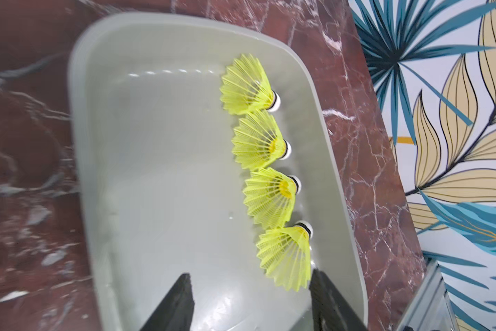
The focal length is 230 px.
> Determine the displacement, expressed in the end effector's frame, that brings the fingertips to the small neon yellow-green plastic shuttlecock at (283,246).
In the end effector's own frame, reaching the small neon yellow-green plastic shuttlecock at (283,246) takes a move of 3.9 cm to the right, 14.0 cm down and 14.2 cm forward.
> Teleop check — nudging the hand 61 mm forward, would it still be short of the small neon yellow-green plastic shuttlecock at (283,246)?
Yep.
